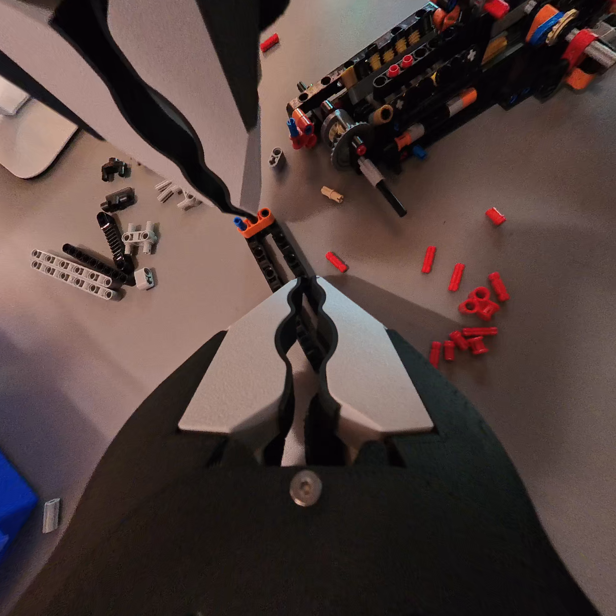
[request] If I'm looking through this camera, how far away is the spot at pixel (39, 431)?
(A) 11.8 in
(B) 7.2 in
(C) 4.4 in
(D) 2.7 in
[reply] (B) 7.2 in
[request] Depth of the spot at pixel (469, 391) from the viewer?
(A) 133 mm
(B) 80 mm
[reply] (A) 133 mm
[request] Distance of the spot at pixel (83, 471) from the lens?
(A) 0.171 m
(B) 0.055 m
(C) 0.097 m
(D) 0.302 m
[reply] (A) 0.171 m
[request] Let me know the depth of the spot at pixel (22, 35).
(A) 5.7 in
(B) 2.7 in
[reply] (B) 2.7 in
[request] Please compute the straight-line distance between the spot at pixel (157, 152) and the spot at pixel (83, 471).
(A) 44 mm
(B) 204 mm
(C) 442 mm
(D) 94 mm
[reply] (B) 204 mm
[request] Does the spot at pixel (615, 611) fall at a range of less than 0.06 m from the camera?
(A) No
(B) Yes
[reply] (A) No
